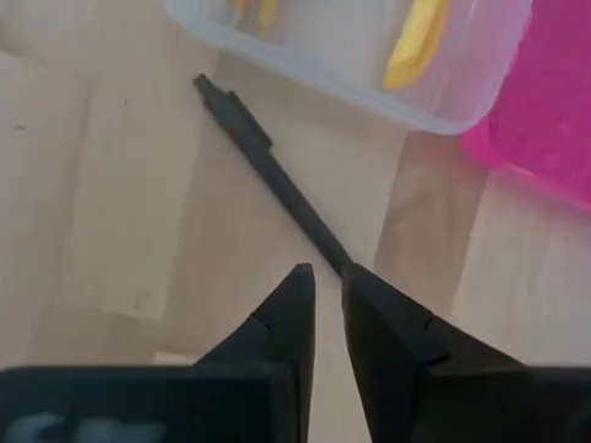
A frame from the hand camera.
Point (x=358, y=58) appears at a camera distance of 18.2 cm.
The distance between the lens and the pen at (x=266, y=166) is 18.0 cm.
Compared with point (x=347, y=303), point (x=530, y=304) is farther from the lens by 12.3 cm.
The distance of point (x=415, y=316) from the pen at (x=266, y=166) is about 11.7 cm.
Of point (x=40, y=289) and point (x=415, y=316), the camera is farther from point (x=40, y=289).
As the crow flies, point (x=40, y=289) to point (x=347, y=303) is 14.3 cm.
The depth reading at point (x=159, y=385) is 3.3 cm.
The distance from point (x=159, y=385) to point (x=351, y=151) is 16.8 cm.
